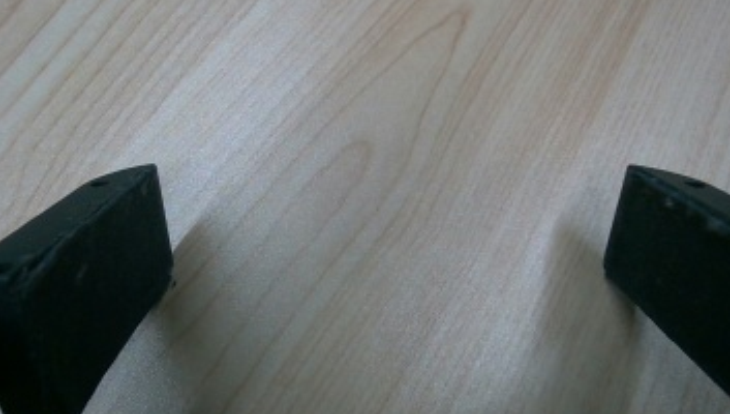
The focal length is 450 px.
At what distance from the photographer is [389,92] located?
11.1 centimetres

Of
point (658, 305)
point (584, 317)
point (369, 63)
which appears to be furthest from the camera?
point (369, 63)

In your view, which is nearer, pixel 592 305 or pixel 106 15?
pixel 592 305

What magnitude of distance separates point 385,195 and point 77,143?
7.4 cm

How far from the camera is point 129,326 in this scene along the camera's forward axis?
0.07 meters

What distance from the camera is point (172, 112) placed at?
0.11 m

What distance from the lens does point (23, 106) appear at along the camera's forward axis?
0.350 feet

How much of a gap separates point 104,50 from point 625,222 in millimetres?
126

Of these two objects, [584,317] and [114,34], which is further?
[114,34]

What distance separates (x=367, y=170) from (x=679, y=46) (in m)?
0.09

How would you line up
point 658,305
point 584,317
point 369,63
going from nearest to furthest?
point 658,305, point 584,317, point 369,63

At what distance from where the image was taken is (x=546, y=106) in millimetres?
111

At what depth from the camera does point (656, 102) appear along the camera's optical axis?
0.368ft

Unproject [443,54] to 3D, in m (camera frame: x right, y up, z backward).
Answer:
(0.020, 0.039, -0.116)

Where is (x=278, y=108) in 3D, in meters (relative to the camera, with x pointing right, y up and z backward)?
(-0.021, 0.024, -0.109)

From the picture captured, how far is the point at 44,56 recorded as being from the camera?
0.368 ft

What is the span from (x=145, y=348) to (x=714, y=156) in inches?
5.28

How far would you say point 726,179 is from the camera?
0.10 metres

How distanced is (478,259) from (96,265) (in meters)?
0.07

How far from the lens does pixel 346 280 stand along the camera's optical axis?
0.310 feet

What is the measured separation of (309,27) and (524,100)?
5.9cm

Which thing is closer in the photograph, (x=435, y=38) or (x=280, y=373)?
(x=280, y=373)

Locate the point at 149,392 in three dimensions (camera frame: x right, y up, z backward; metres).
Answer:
(-0.041, -0.036, -0.086)
